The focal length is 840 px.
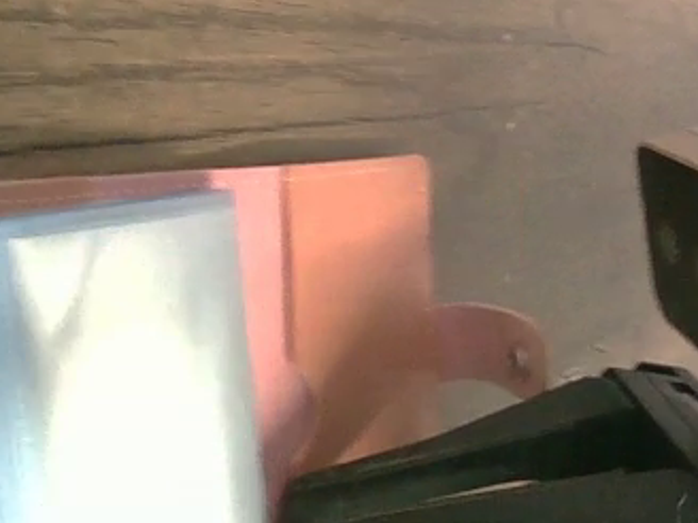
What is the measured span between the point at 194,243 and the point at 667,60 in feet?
1.144

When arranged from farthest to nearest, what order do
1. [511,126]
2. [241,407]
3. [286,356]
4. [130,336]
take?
[511,126] > [286,356] > [241,407] > [130,336]

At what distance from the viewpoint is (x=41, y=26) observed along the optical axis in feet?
0.444

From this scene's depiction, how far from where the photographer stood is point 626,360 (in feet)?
1.216

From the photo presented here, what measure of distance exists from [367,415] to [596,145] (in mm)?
185

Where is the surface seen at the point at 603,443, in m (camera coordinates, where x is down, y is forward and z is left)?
(0.040, 0.180, -0.056)

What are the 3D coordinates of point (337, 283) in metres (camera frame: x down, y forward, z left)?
(0.005, 0.188, 0.002)

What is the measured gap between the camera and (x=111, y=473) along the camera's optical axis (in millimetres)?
118

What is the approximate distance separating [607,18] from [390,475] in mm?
240

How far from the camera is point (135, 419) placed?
4.74 inches

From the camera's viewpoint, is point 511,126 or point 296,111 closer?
point 296,111

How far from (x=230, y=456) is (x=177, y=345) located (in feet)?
0.078

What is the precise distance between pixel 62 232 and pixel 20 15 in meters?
0.042

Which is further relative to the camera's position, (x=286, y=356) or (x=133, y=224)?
(x=286, y=356)

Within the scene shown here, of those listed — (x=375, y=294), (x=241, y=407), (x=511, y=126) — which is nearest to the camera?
(x=241, y=407)

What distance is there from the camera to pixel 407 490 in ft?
0.577

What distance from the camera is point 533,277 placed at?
0.287 meters

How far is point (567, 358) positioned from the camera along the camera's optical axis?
314 millimetres

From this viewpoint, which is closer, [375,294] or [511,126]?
[375,294]

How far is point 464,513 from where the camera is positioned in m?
0.152

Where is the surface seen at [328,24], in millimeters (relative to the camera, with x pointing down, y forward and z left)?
(-54, 194, 4)

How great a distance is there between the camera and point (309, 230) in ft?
0.589

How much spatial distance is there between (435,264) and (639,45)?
0.201 metres
